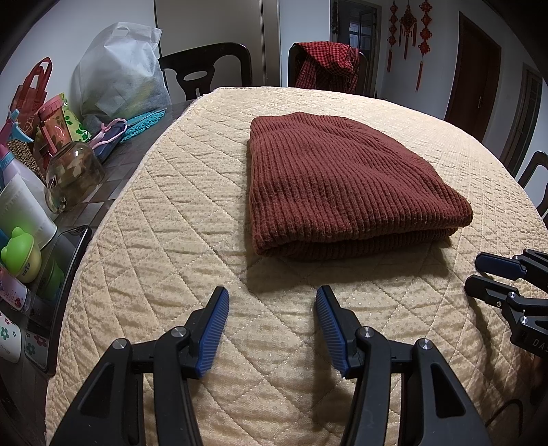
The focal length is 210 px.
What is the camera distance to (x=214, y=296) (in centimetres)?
10.7

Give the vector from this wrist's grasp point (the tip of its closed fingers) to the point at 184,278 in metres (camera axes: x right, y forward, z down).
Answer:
(-0.060, 0.003, -0.005)

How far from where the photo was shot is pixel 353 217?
0.119 metres

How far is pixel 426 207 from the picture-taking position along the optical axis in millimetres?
115

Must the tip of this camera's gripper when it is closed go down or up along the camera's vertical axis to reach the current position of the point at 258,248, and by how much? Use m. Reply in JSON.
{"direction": "up", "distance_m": 0.026}

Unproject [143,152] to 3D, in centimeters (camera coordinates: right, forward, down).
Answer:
(-21.4, 28.6, -13.6)

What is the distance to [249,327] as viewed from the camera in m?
0.113

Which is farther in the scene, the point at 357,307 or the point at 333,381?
the point at 357,307

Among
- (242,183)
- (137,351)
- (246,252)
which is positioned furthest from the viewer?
(242,183)

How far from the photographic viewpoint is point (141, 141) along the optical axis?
0.322 m

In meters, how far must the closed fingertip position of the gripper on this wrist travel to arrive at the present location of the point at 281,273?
0.013

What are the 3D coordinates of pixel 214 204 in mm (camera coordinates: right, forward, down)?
(-50, 178, -26)

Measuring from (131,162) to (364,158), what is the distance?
0.328m

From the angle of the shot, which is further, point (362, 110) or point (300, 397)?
point (362, 110)

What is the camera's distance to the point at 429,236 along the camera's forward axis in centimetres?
13.4

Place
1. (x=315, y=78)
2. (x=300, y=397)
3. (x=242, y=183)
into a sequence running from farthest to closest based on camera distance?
(x=315, y=78)
(x=242, y=183)
(x=300, y=397)

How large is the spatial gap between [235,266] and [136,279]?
3.03 inches

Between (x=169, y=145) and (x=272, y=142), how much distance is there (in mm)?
185

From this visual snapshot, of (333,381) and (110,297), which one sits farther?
(110,297)

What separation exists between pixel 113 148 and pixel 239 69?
1.709 feet

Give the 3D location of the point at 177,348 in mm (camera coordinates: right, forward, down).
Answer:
(-36, 67, 43)

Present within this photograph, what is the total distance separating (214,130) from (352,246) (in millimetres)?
272

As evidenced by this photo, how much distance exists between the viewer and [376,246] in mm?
133

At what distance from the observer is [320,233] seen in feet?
0.386

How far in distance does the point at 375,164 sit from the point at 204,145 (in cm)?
21.4

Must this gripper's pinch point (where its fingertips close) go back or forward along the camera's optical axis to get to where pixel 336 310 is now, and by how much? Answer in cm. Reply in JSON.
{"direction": "back", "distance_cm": 4.2}

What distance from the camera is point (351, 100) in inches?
16.60
